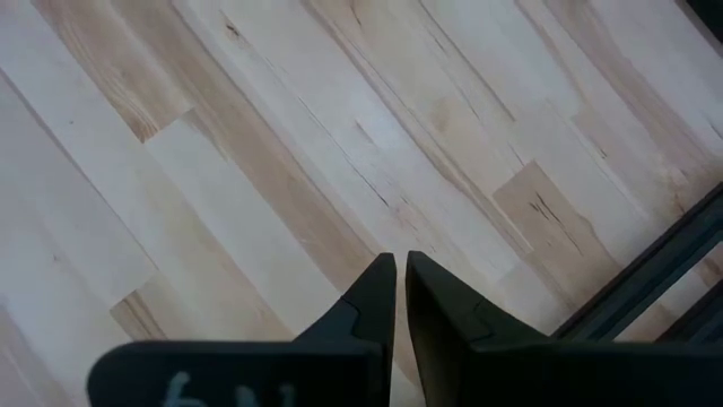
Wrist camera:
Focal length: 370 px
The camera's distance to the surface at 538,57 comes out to 28 cm.
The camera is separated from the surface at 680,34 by 29 cm.
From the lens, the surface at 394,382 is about 26 cm away.
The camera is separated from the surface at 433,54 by 28 cm.
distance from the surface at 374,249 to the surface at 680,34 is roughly 30 cm
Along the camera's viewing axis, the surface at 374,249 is 26 cm out.
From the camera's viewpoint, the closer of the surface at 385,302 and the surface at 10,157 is the surface at 385,302.
